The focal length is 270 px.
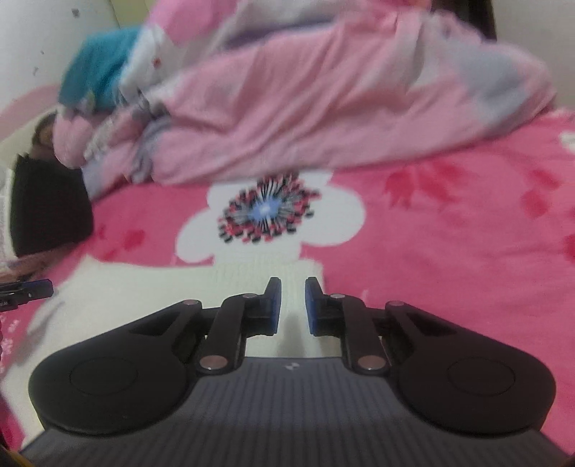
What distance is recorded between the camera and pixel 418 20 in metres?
0.358

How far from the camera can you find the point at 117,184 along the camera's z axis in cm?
58.6

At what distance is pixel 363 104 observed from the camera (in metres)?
0.353

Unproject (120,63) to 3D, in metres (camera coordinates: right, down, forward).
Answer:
(-0.484, -0.452, 0.544)

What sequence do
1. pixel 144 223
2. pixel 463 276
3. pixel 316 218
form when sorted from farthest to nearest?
pixel 144 223
pixel 316 218
pixel 463 276

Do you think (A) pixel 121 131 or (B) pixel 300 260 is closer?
(B) pixel 300 260

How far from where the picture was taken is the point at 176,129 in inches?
19.83

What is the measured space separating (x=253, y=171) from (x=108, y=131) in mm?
554

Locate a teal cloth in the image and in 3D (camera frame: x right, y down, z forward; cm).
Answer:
(97, 72), at (-56.9, -44.3, 53.8)

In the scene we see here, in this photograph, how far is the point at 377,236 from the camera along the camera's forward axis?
0.269m

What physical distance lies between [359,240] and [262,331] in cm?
19.9

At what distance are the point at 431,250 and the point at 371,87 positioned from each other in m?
0.249

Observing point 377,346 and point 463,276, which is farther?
point 463,276

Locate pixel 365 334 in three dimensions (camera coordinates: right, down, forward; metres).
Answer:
(0.021, 0.031, 0.069)

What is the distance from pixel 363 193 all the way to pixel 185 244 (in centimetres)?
24.4

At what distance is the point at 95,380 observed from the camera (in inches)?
1.59

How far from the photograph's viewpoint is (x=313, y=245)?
0.284 metres

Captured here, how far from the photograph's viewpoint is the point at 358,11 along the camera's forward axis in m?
0.401

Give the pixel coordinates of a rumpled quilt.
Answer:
(323,108)
